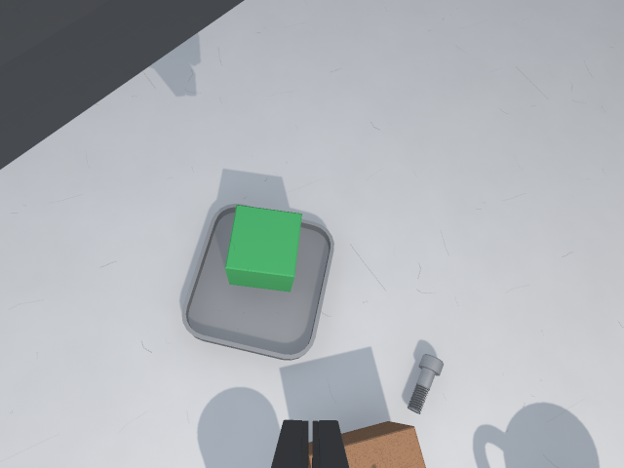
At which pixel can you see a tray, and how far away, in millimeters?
(257, 308), 379 millimeters

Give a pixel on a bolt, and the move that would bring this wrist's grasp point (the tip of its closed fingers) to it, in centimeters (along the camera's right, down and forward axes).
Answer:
(424, 381), offset (9.4, 6.6, 24.4)

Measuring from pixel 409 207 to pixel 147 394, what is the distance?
289 millimetres

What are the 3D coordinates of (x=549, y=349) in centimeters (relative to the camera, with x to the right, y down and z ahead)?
(21.8, 10.6, 39.8)

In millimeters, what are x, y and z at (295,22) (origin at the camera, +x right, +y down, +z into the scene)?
(-19, -243, 501)

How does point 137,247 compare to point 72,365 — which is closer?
point 72,365

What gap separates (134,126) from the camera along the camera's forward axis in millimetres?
431

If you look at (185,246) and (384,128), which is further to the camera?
(384,128)

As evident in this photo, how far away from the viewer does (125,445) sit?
0.334 meters

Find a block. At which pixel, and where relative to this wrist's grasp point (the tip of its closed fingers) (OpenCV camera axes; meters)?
(263,248), offset (-0.038, -0.045, 0.225)

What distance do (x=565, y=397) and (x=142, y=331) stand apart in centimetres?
37.3

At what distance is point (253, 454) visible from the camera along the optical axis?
0.342 meters

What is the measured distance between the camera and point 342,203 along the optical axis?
1.400 feet

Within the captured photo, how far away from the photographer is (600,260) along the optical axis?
43.6 cm

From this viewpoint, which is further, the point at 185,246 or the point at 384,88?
the point at 384,88

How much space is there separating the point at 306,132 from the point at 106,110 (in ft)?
0.659

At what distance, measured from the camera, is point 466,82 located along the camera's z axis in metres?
0.498

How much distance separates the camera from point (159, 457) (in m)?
0.334

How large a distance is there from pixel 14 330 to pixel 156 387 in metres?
0.126

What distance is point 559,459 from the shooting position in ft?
1.199
